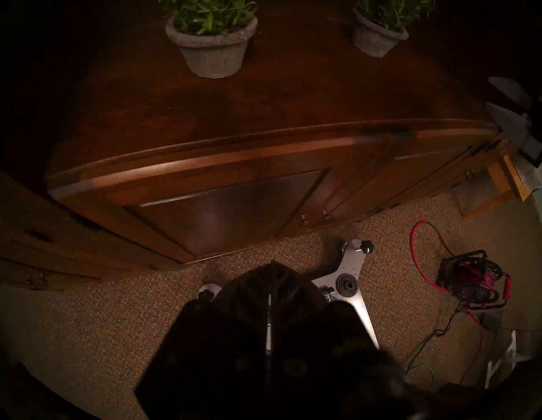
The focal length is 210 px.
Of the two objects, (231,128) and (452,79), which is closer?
(231,128)

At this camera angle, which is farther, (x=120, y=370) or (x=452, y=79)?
(x=120, y=370)

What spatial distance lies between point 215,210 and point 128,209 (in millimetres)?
130

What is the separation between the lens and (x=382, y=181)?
0.462 meters

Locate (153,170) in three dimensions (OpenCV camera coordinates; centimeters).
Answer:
(-11.6, -4.1, 19.5)

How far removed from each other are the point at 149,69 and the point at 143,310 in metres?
0.901

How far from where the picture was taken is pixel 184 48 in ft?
0.620

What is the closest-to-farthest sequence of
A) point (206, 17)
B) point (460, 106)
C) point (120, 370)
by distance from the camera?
point (206, 17)
point (460, 106)
point (120, 370)

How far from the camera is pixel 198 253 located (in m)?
0.661

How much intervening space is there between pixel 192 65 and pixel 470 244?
67.91 inches

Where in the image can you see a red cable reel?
[472, 281]

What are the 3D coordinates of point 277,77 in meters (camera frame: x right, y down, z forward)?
(0.009, -0.172, 0.250)

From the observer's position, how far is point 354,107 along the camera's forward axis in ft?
0.830

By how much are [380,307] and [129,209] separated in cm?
109.0

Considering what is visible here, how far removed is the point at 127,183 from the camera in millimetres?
195

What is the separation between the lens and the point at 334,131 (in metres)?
0.243

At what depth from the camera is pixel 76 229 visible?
243 mm

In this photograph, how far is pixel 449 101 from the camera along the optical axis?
0.310 metres
